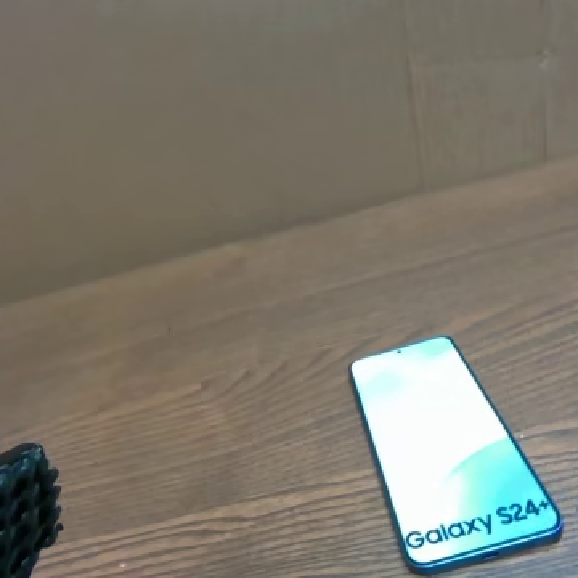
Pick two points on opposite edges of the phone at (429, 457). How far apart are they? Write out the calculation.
Actual size: about 7.4 cm
Opposite edges: (380, 472), (509, 434)
Size in pixels = sqrt((509 - 380)^2 + (472 - 434)^2) = 134 px
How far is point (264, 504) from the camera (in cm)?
29.5
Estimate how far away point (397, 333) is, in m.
0.399
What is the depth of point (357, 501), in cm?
28.3
